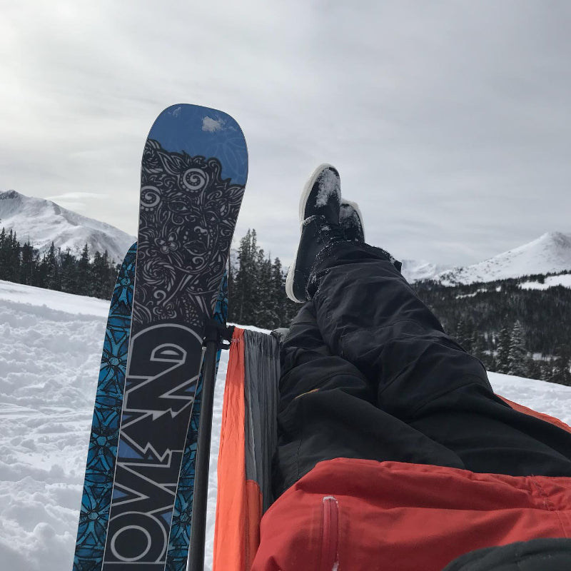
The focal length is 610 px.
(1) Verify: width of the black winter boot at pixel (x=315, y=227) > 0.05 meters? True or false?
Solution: True
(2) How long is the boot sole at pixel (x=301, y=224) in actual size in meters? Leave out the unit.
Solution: 0.29
